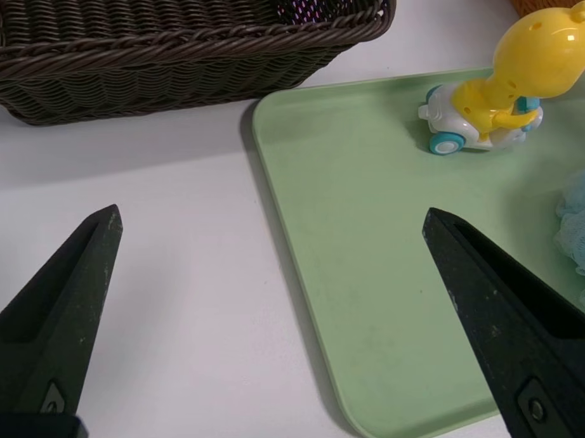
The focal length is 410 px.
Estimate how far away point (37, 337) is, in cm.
7.4
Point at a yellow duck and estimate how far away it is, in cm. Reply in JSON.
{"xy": [545, 48], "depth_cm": 25.1}
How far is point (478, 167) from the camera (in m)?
0.346
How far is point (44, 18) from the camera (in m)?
0.339
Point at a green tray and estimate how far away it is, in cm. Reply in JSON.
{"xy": [356, 178], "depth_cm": 32.6}
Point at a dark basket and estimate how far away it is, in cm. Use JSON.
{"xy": [75, 61], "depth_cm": 21.7}
